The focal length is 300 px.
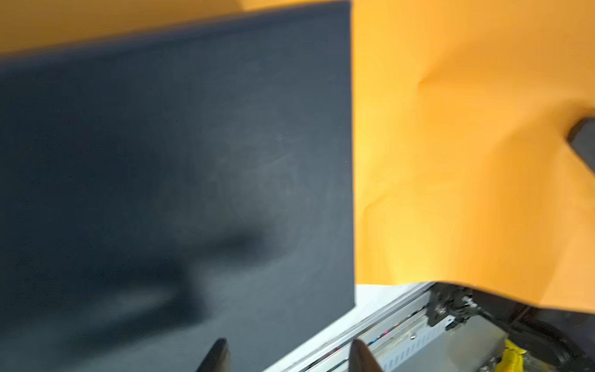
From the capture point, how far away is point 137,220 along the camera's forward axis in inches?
2.99

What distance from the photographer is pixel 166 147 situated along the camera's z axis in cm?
7.3

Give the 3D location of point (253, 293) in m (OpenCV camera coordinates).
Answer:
(-0.016, 0.036, 0.107)

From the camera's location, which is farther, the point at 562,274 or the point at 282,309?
the point at 562,274

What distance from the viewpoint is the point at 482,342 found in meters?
0.599

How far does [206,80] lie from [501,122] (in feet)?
0.615

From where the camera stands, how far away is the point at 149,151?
0.071m

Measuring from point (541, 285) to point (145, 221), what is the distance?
0.823ft

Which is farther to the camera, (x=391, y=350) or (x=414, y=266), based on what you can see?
(x=391, y=350)

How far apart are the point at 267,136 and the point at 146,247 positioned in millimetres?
44

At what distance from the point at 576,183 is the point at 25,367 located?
26.5 cm

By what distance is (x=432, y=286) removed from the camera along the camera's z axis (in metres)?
0.386

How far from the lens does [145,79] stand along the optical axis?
6.6 centimetres

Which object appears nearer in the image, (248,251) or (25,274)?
(25,274)

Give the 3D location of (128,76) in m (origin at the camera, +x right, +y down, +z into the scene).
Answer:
(-0.037, -0.022, 0.064)

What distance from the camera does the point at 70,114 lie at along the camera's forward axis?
6.1 centimetres

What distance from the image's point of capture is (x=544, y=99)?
17.6cm

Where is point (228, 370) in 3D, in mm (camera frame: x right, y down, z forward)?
(-21, 52, 88)

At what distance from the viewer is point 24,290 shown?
2.67 inches

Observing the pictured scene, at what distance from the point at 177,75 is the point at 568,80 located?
0.699 ft

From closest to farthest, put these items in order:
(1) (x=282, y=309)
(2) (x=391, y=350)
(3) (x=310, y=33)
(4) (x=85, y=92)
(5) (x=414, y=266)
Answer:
(4) (x=85, y=92), (3) (x=310, y=33), (1) (x=282, y=309), (5) (x=414, y=266), (2) (x=391, y=350)

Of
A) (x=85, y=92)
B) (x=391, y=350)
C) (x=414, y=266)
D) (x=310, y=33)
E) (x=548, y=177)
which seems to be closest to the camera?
(x=85, y=92)

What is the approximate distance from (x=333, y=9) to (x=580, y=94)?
0.176 meters
